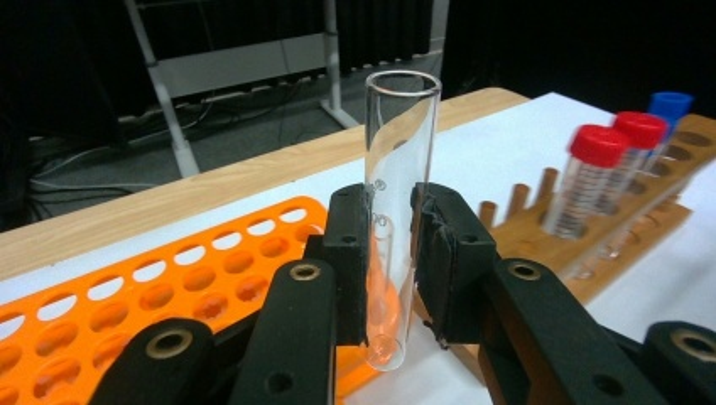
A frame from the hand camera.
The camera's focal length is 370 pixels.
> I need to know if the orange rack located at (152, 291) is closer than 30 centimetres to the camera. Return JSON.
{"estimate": true}
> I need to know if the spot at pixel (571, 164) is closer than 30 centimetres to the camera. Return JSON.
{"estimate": true}
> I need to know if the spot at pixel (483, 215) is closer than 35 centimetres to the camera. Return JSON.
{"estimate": true}
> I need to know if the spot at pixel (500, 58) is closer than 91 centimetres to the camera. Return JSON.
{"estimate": false}
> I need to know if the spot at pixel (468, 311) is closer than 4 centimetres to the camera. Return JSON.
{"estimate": false}
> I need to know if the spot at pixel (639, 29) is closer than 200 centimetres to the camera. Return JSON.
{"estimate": true}
